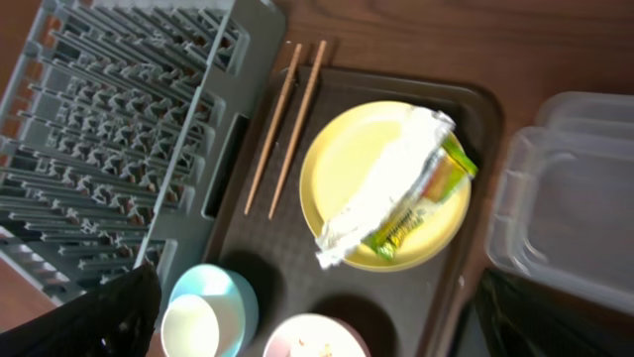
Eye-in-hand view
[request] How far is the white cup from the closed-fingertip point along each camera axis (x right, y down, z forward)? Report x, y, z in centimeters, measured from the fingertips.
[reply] [-12.0, 12.5, 24.6]
